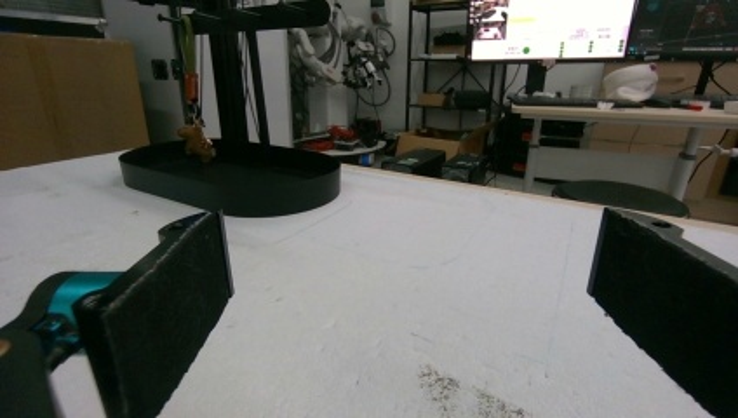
Question: For this image, determine the depth of the tray at 261,195. No need to be exact. Answer in a sentence.
Answer: The z-distance from the camera to the tray at 261,195 is 1 ft.

Question: I'd like the distance from the camera to the spot at pixel 493,175. No need to be exact. Answer in a sentence.
Answer: The camera is separated from the spot at pixel 493,175 by 9 ft.

Question: Tell me how far into the scene the spot at pixel 516,128 sits, measured from the camera. No need to be exact. Answer in a sentence.
Answer: Looking through the camera, the spot at pixel 516,128 is about 9 ft away.

Question: Give the range difference of the spot at pixel 448,20 relative to the spot at pixel 32,42. No need to be exact. Answer in a sentence.
Answer: Relative to the spot at pixel 32,42, the spot at pixel 448,20 is further back by 6 ft.

Question: Depth reading at the spot at pixel 361,21? No need to be exact. Answer in a sentence.
Answer: The spot at pixel 361,21 appears at a camera distance of 9 ft.

